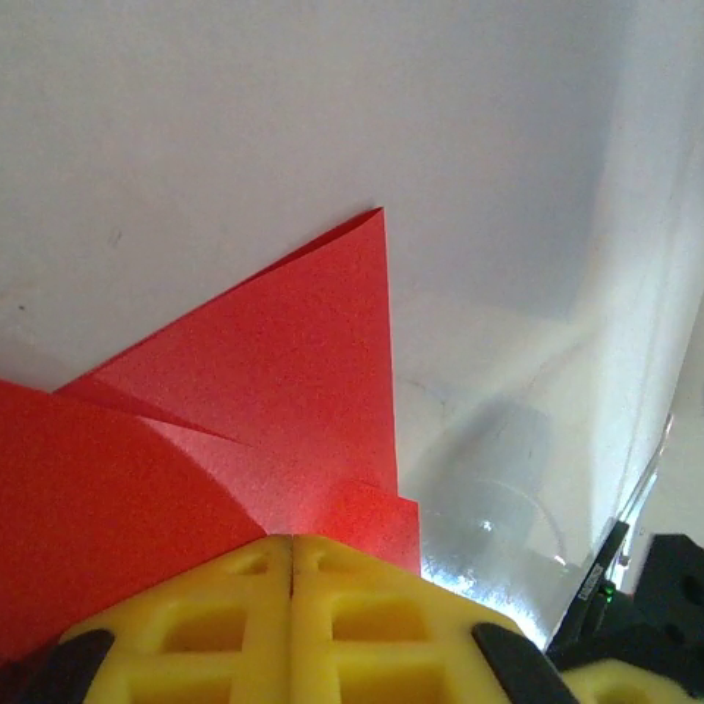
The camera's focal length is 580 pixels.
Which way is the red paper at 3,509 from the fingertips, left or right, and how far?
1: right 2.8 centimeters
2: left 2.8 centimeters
2
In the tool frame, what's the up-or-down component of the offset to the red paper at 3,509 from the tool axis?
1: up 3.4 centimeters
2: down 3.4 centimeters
1
